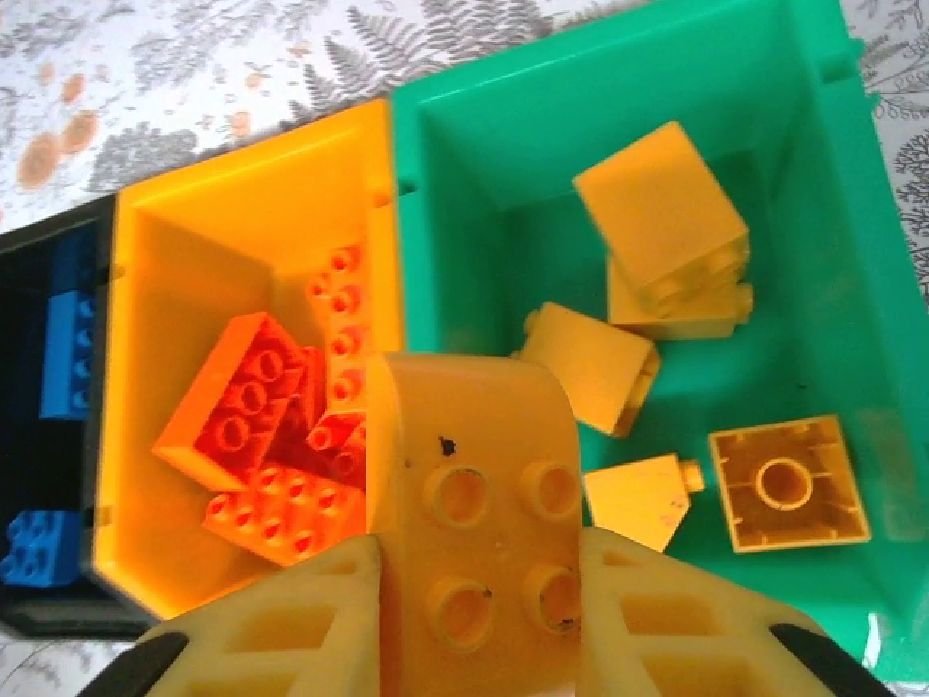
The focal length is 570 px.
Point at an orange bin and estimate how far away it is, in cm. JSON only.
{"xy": [221, 238], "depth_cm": 23.5}
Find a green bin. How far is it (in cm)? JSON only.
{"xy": [756, 76], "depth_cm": 16.1}
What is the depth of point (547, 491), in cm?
8.7
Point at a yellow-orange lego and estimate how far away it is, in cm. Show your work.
Position in the image: (788, 490)
Opposite edges: (780, 423), (798, 546)
Apparent size = √((798 - 780)² + (546 - 423)²) = 124 px
Actual size ≈ 3.2 cm
Distance = focal length × actual size / apparent size = 570 × 3.2 / 124 = 14.7 cm
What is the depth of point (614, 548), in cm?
8.3
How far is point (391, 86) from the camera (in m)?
0.28
